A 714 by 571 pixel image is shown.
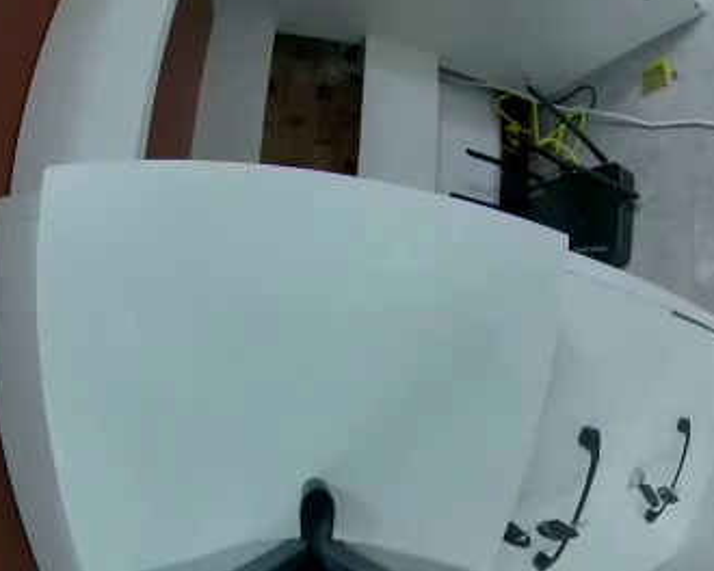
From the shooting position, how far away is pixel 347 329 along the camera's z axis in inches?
3.99

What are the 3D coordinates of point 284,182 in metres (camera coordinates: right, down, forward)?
(-0.021, -0.032, 0.102)

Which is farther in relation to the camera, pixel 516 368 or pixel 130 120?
pixel 130 120

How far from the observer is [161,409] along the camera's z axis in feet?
0.28

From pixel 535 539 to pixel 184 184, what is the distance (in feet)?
0.94

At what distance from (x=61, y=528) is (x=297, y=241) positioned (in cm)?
19.8

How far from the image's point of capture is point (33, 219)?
119 mm

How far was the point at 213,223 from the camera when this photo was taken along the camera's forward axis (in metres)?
0.10

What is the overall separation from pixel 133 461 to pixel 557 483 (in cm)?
25.3

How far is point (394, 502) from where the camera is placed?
0.10 meters

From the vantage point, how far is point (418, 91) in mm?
652

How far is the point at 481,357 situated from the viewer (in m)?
0.11

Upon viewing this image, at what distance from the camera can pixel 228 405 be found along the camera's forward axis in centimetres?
9.0

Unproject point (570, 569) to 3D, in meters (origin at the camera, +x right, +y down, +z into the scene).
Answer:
(0.211, 0.239, 0.204)

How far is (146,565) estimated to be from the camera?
0.239 feet

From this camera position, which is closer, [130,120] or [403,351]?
[403,351]

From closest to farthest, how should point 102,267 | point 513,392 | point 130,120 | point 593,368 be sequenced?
point 102,267 < point 513,392 < point 130,120 < point 593,368

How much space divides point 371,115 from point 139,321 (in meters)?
0.64

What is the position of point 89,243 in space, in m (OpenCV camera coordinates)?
(-0.081, -0.018, 0.086)

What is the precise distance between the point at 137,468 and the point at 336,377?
7.3 cm

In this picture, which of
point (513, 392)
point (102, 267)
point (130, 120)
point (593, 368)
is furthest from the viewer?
point (593, 368)

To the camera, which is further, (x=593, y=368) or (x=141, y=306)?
(x=593, y=368)

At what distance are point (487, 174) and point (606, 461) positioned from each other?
2.237 feet
